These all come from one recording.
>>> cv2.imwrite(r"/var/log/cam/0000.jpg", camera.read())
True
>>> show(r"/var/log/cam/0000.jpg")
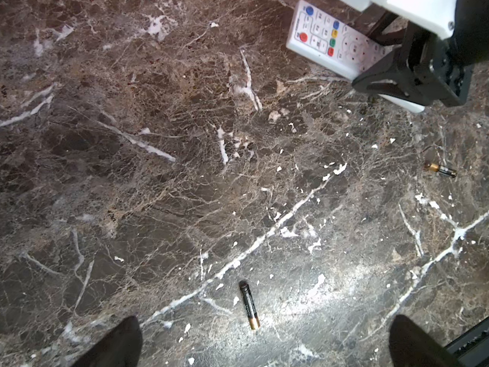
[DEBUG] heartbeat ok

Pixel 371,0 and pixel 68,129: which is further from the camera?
Pixel 68,129
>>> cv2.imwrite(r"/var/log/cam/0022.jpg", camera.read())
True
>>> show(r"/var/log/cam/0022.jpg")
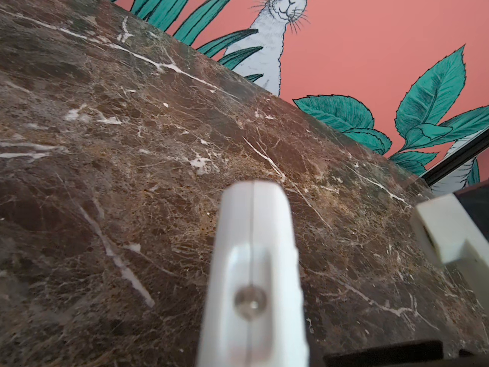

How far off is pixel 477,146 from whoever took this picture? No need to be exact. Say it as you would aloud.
Sixty-eight centimetres
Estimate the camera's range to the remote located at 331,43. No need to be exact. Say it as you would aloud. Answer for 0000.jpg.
Twenty-six centimetres
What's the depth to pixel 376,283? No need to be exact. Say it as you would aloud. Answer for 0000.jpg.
Thirty centimetres
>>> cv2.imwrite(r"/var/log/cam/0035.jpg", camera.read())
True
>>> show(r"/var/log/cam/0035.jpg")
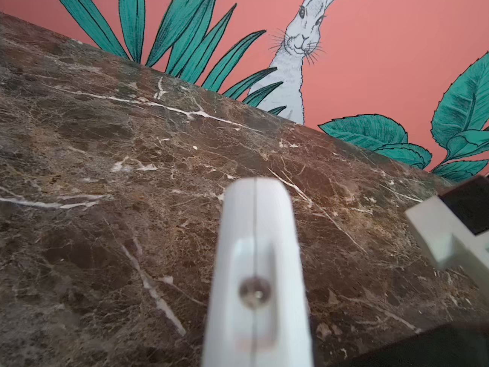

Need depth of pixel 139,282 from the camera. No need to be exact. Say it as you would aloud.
Twenty centimetres
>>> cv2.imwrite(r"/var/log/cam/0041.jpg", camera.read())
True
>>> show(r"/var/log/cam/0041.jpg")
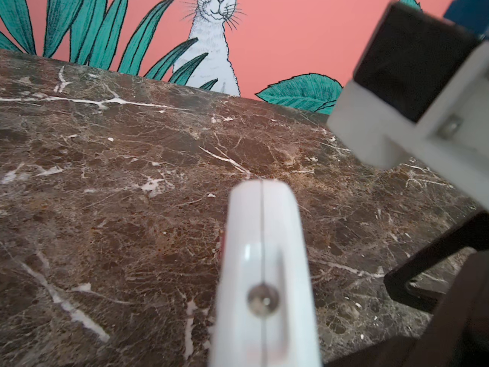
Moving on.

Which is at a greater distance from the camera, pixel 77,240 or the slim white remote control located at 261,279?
Pixel 77,240
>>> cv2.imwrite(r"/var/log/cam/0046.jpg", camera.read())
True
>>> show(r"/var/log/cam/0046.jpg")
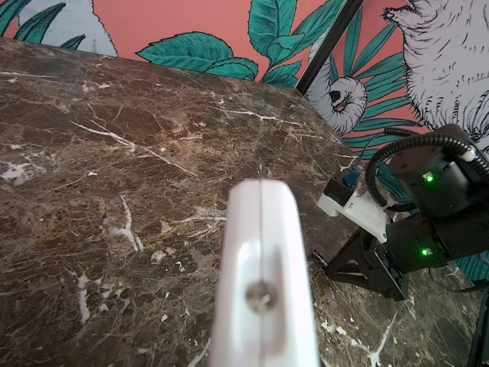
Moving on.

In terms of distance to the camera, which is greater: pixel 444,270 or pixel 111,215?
Pixel 444,270
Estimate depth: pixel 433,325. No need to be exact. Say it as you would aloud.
Forty centimetres
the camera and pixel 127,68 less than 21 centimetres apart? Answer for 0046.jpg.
No
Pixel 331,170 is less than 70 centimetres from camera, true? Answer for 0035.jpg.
Yes
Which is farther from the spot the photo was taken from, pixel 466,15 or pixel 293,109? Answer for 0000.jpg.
Pixel 293,109
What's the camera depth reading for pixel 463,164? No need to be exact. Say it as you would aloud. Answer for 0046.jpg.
Twenty-one centimetres
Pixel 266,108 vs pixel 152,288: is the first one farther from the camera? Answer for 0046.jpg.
Yes
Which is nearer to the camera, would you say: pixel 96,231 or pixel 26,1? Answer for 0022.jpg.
Pixel 96,231
